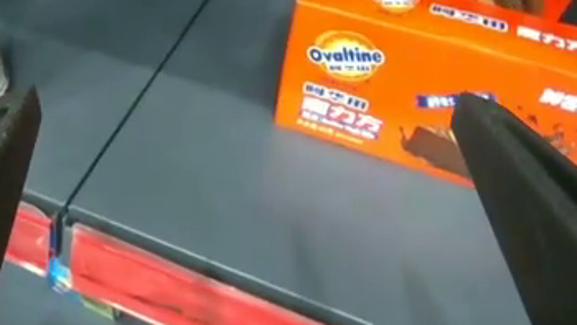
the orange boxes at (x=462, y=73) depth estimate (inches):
11.2
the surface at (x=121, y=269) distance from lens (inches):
11.5
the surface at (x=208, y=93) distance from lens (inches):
14.1
